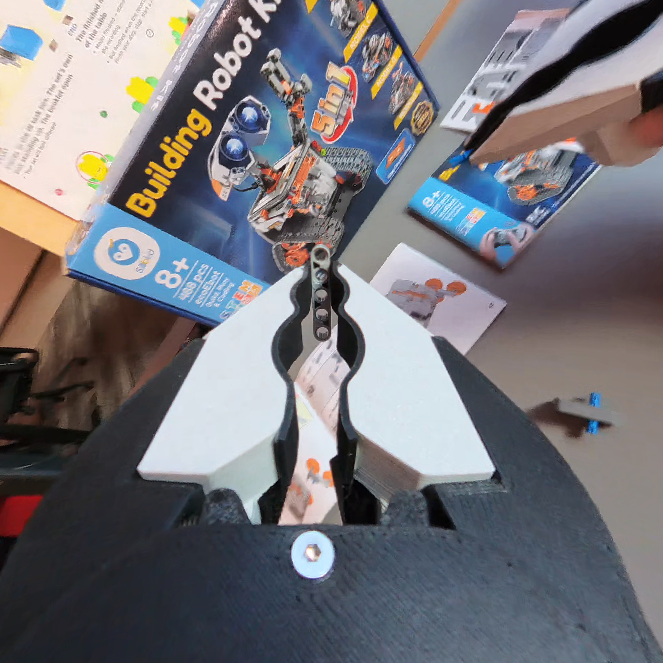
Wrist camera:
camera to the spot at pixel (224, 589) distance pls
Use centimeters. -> 5.0 cm
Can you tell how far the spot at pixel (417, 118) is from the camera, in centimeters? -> 35.9 cm
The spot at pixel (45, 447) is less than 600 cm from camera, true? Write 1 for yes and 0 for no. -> 1
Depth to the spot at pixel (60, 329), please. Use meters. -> 3.919 m
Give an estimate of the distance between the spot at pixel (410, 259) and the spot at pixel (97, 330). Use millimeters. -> 3467 mm
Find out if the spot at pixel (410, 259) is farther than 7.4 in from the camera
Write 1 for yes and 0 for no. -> 1
